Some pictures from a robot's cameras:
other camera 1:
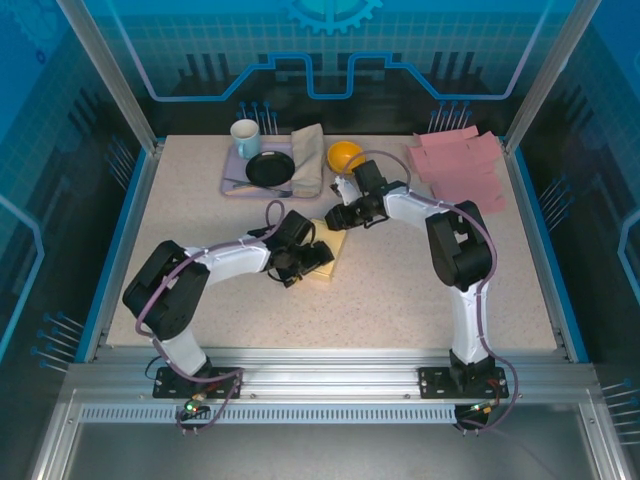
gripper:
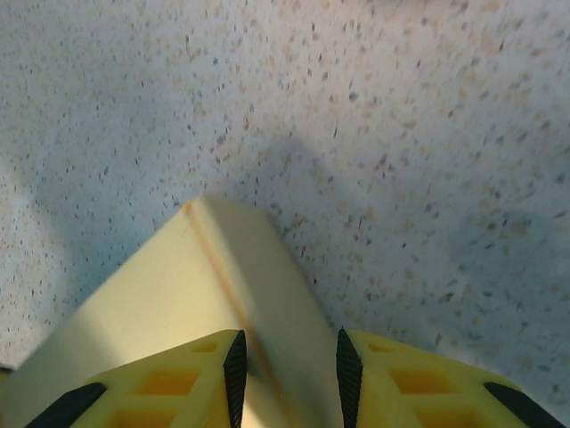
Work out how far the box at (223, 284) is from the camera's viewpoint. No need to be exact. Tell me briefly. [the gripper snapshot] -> Roughly 4 inches from the viewpoint.
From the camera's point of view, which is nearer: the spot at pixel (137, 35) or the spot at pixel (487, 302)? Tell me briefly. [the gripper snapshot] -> The spot at pixel (487, 302) is in front.
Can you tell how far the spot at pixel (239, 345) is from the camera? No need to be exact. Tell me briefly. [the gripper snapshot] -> Somewhere near 3 inches.
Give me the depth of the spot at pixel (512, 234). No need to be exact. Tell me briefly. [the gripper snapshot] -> About 4 inches from the camera.
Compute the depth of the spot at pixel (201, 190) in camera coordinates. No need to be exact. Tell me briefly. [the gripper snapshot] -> It's about 6 inches away.
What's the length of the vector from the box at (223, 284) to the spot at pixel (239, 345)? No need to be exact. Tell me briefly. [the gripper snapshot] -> 1 inch
